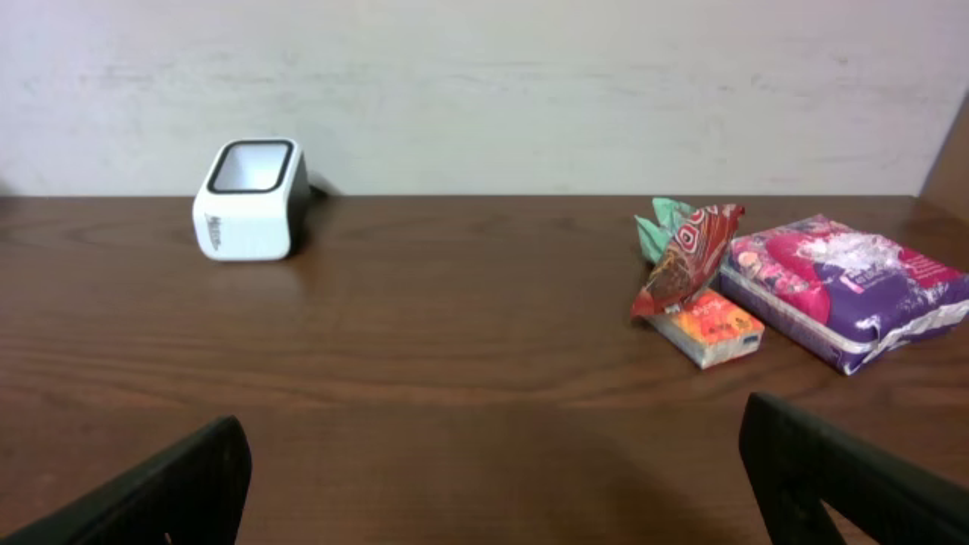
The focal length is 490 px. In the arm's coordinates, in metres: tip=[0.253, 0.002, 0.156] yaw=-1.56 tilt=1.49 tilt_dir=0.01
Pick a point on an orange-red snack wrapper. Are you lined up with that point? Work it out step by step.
Orange-red snack wrapper: at (688, 265)
Going straight down, the gripper lands: below the picture
Offset right in the picture ≈ 0.159 m
Offset up in the picture ≈ 0.263 m
Picture right, in the arm's axes = (cos(yaw), sin(yaw)) = (cos(-1.56), sin(-1.56)) = (0.011, -1.000)
Picture up, in the arm's axes = (-sin(yaw), cos(yaw)) = (1.000, 0.011)
Move = offset right × picture right + offset up × picture up = 0.159 × (0.011, -1.000) + 0.263 × (1.000, 0.011) = (0.265, -0.156) m
New position = tip + move = (0.253, 0.002) + (0.265, -0.156) = (0.518, -0.154) m
Length of the move = √(0.265² + (-0.156)²) = 0.308 m
Lined up (within 0.02 m)? 0.308 ≥ 0.02, so no
